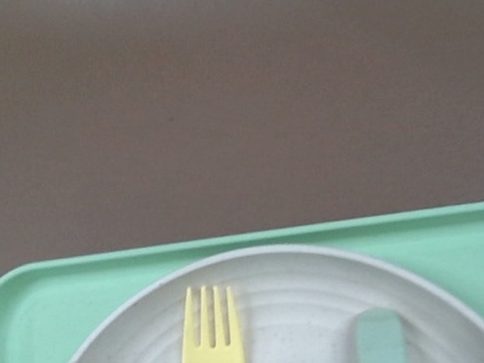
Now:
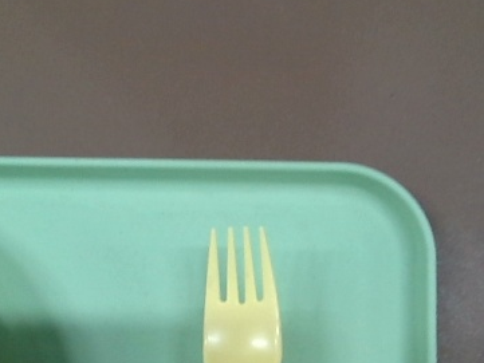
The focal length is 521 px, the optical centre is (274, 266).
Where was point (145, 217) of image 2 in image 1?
out of view
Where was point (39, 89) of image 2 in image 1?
[464, 134]
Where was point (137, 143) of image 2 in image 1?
out of view
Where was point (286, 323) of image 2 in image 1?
out of view
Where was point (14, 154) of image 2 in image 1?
[457, 200]
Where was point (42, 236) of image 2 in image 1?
out of view
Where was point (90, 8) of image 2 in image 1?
out of view
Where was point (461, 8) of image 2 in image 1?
out of view
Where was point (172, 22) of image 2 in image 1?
out of view
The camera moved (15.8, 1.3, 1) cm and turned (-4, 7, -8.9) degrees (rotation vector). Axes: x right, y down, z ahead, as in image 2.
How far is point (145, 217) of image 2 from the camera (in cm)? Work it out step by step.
Match in image 1: out of view, so can't triangulate
Depth by eye ≈ 20.0 cm
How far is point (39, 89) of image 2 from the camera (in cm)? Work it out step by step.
Match in image 1: (464, 134)
Lens distortion: small
Corrected for the turn = (464, 134) rotated by (4, -7, 8.9) degrees = (418, 126)
Parallax in x = 418 − 39 = 379 px
Pixels from centre = 418 − 274 = 144 px
Depth = (focal length × move right − pixels from centre × move ahead) / parallax = (521 × 15.8 − 144 × 1) / 379 = (8231.8 − 144) / 379 = 8087.8 / 379 = 21.3 cm
